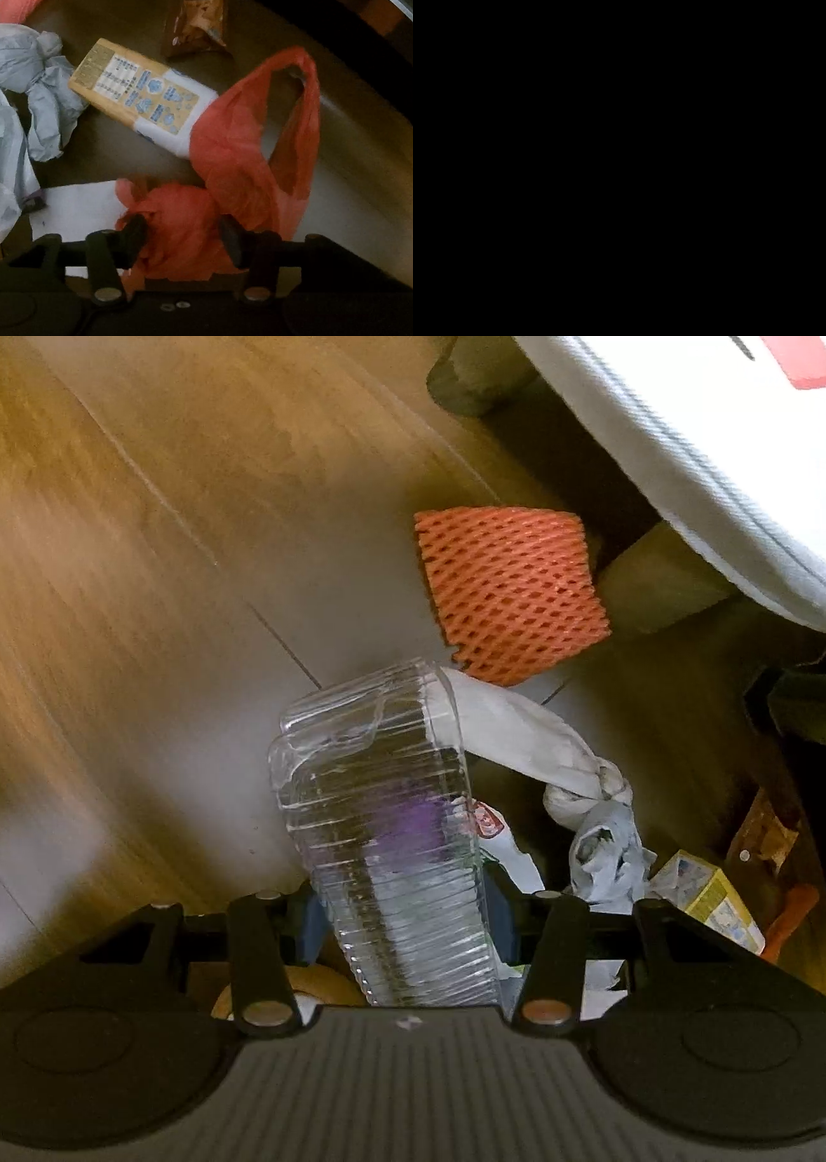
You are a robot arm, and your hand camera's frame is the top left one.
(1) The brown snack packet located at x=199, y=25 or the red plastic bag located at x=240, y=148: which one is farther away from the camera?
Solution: The brown snack packet is farther.
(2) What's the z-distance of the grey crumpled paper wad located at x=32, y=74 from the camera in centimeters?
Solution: About 17.0 centimetres from the camera.
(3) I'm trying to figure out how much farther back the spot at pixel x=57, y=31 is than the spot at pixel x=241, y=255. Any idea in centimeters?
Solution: The spot at pixel x=57, y=31 is farther by 11.9 centimetres.
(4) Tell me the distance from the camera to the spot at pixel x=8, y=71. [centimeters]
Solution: The spot at pixel x=8, y=71 sits about 15.6 centimetres away.
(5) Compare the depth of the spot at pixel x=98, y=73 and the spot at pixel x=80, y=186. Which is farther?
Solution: The farther one is the spot at pixel x=80, y=186.
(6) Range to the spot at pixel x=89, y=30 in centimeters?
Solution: About 20.8 centimetres.
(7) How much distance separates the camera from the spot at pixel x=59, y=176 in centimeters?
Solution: It's about 21.0 centimetres away.
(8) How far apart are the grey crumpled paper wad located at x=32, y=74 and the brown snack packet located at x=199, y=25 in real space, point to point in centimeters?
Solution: Roughly 15.0 centimetres.
